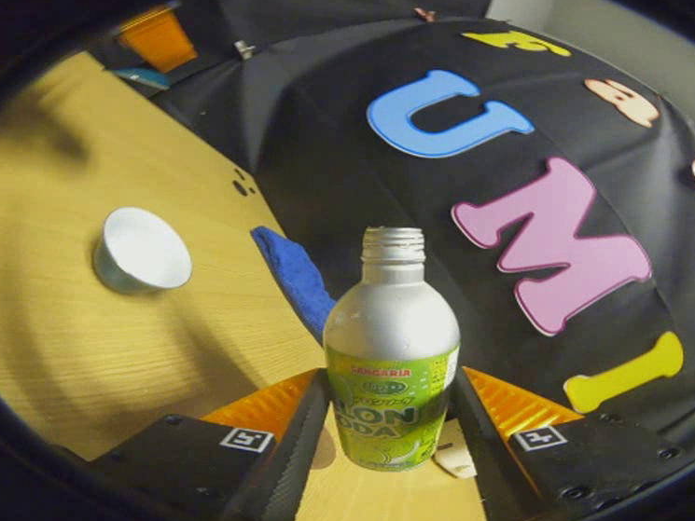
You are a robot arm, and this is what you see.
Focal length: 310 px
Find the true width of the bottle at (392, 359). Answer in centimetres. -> 5.6 centimetres.
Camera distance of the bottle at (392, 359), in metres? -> 0.113 metres.
